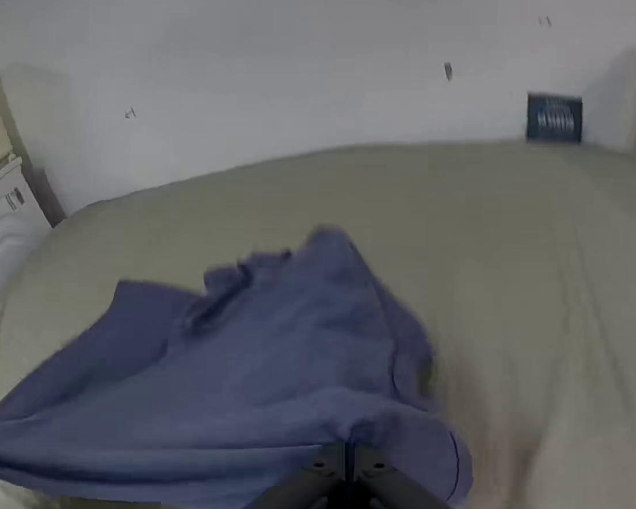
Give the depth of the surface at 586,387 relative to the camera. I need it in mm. 193 millimeters
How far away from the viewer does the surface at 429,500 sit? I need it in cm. 6.0 centimeters
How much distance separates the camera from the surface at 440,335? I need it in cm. 28.3 centimeters
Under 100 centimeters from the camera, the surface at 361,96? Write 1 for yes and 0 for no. 1
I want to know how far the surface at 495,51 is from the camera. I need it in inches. 26.1 inches
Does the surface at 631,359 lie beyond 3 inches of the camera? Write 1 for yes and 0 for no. 1
